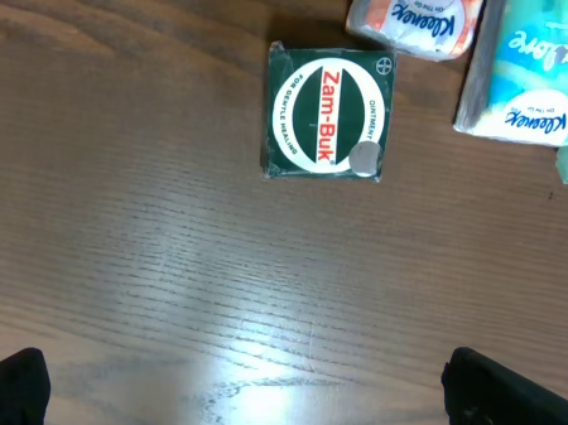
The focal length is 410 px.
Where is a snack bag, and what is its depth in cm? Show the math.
Pixel: (428, 27)
Edges: (349, 30), (473, 30)
Size in the image = 473 - 349 = 124 px
True size ~ 5.5 cm
Depth = focal length * true size / size in the image = 410 * 5.5 / 124 = 18.2 cm
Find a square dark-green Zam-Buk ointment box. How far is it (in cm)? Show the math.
Pixel: (330, 82)
Edges: (327, 177), (333, 49)
Size in the image = sqrt((333 - 327)**2 + (177 - 49)**2) = 128 px
True size ~ 6.1 cm
Depth = focal length * true size / size in the image = 410 * 6.1 / 128 = 19.5 cm
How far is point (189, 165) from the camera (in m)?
0.235
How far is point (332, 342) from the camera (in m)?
0.263
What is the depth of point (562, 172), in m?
0.216
